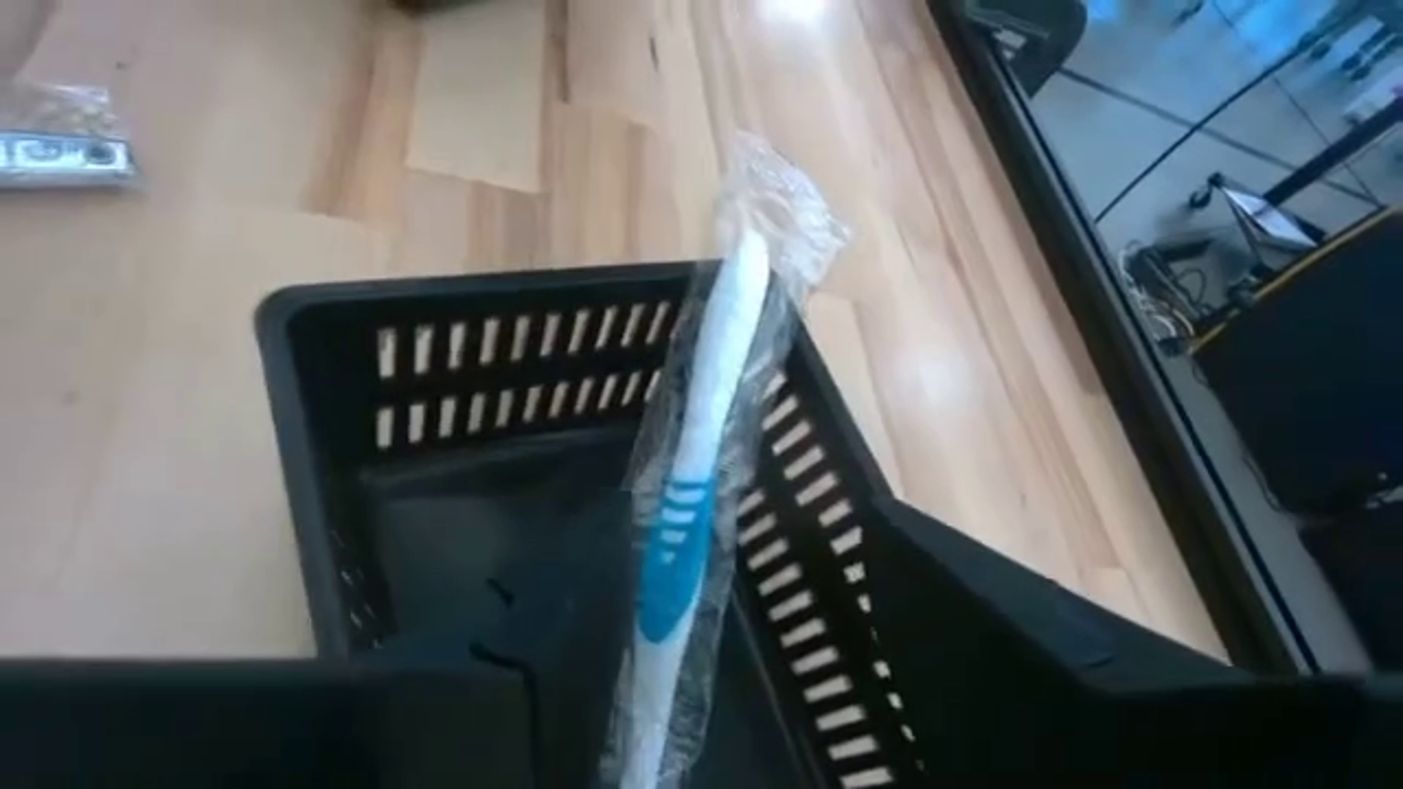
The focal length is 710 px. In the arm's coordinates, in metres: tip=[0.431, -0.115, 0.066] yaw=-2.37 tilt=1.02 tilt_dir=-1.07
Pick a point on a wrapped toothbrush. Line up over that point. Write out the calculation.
Wrapped toothbrush: pixel (656, 592)
Going straight down, the gripper lands at: (671, 595)
Gap right in the picture ~ -0.002 m
Gap up in the picture ~ 0.001 m
Picture right, in the arm's axes = (cos(yaw), sin(yaw)) = (cos(-2.37), sin(-2.37)) = (-0.717, -0.697)
Picture up, in the arm's axes = (-sin(yaw), cos(yaw)) = (0.697, -0.717)
Move = gap right * picture right + gap up * picture up = -0.002 * (-0.717, -0.697) + 0.001 * (0.697, -0.717) = (0.002, 0.001) m
Target = tip + move = (0.431, -0.115) + (0.002, 0.001) = (0.433, -0.114) m
Distance to move = sqrt(0.002**2 + 0.001**2) = 0.002 m
Lined up already (within 0.02 m)? 0.002 < 0.02, so yes
